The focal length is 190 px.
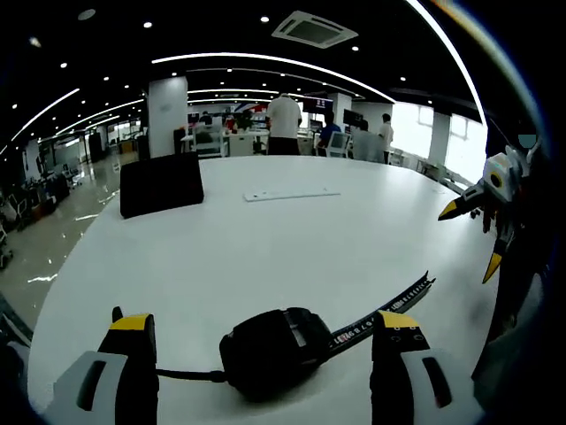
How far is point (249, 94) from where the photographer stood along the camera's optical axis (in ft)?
17.342

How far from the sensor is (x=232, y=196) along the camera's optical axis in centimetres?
46.4

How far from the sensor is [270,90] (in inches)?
206.69

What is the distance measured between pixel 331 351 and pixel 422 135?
617.4 cm

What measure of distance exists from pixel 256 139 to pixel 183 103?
8.645 feet

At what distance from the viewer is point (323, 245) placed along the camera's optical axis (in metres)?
0.310

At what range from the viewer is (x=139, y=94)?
3.255 metres

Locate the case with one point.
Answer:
[275,350]

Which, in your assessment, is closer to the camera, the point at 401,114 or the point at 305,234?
the point at 305,234

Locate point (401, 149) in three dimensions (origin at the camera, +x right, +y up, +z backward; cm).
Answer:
(396.8, 230.7, -451.6)

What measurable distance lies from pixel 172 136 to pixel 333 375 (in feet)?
17.180

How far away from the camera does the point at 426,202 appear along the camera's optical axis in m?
0.563

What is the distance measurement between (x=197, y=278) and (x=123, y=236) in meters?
0.214

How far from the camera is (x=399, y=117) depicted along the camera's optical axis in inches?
168.59

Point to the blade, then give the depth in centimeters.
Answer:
(389, 306), 19.8 centimeters

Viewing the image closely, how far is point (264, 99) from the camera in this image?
5.374 m

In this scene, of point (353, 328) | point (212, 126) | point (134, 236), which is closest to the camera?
point (353, 328)

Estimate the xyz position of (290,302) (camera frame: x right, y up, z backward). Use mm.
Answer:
(20, -95, -211)

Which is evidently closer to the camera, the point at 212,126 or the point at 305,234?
the point at 305,234
